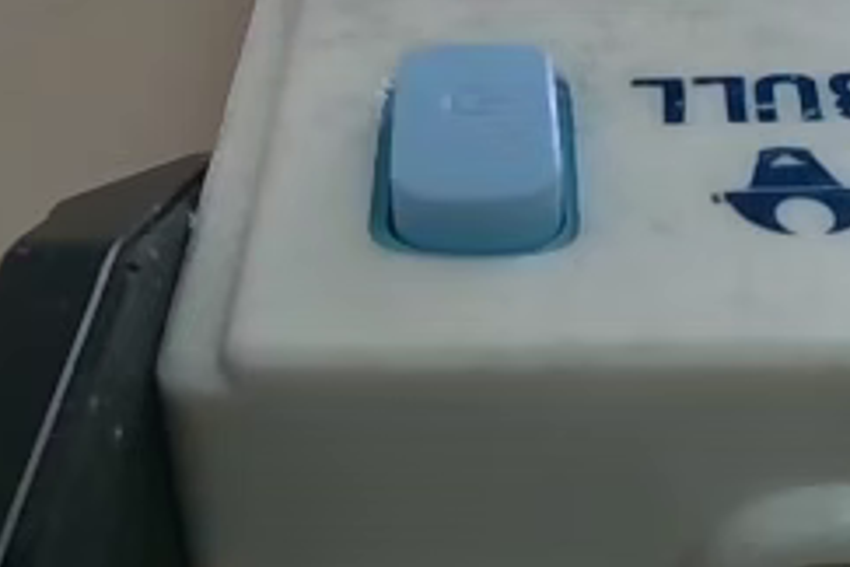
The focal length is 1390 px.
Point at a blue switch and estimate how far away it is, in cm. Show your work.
Pixel: (473, 148)
Edge pixels: (383, 150), (568, 150)
Apparent size = 568 - 383 = 185 px
Real size ≈ 1.1 cm
Depth = focal length * real size / apparent size = 1390 * 1.1 / 185 = 8.3 cm
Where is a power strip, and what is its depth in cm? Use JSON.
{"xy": [638, 271], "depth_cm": 8.0}
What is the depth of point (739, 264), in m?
0.081
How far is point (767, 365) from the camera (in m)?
0.075
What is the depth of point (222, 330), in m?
0.078
